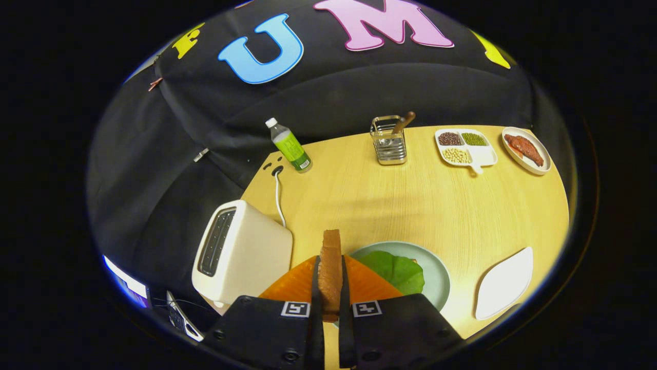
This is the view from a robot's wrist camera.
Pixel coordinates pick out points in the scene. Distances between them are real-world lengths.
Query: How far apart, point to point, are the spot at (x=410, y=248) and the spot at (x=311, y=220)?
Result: 229mm
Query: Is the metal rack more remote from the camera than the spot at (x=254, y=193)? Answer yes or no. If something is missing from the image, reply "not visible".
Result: No
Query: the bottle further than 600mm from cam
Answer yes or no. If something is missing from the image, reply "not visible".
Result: No
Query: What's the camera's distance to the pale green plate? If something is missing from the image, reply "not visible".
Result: 194mm
